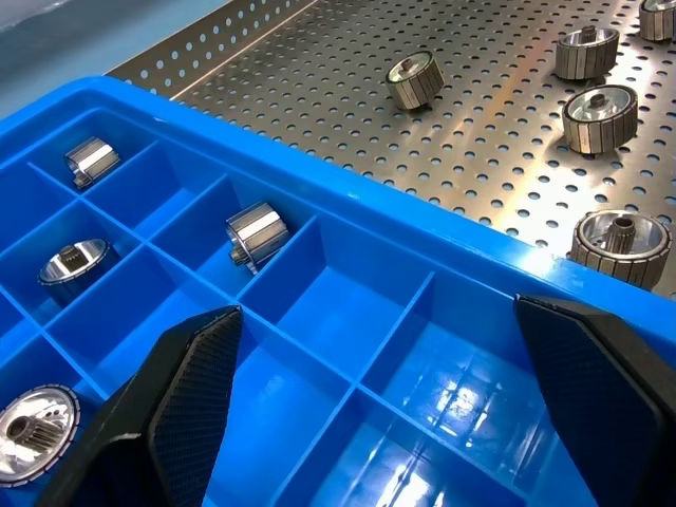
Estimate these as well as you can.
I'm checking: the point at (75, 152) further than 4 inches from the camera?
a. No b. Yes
b
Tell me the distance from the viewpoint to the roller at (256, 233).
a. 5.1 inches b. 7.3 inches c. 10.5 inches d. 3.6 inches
b
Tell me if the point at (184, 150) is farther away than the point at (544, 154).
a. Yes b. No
b
